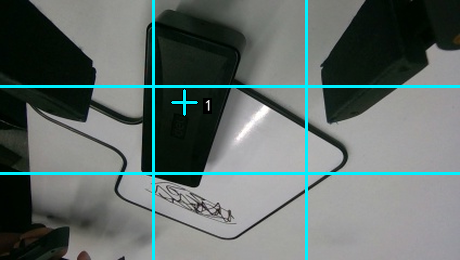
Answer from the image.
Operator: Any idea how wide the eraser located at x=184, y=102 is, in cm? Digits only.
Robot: 4.7
